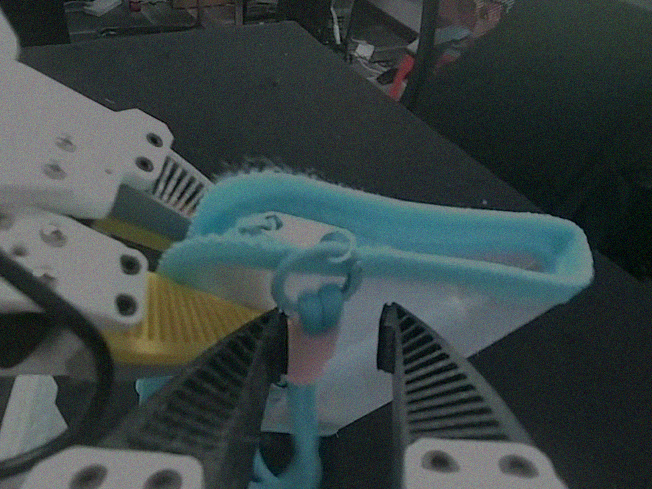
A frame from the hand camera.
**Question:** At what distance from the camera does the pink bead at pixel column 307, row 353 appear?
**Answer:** 13.9 centimeters, roughly.

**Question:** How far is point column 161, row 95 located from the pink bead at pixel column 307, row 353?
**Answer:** Straight line: 44.0 centimeters.

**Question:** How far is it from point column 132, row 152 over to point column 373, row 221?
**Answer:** roughly 7.1 centimeters

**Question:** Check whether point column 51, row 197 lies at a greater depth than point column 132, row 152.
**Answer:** no

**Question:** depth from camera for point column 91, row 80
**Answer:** Roughly 49.2 centimeters.

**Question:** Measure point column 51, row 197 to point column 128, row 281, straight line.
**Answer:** ~2.6 centimeters

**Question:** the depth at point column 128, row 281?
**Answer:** Close to 11.3 centimeters.

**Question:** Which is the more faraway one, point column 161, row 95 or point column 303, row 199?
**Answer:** My answer is point column 161, row 95.

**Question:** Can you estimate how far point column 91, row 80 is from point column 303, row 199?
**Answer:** Roughly 47.4 centimeters in a straight line.

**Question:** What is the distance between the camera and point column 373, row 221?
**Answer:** Somewhere near 13.2 centimeters.

